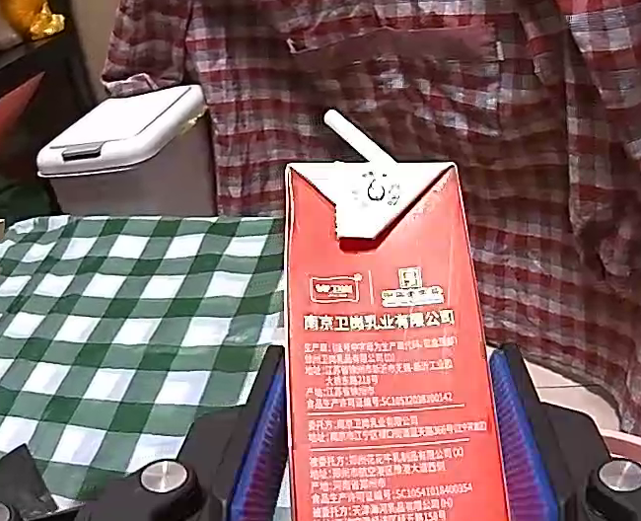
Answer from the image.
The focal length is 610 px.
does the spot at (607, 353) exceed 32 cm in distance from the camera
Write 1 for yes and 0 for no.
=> 1
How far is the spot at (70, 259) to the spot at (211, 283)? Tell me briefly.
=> Straight line: 17.1 cm.
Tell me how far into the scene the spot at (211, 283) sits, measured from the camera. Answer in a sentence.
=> I'd estimate 49.8 cm.
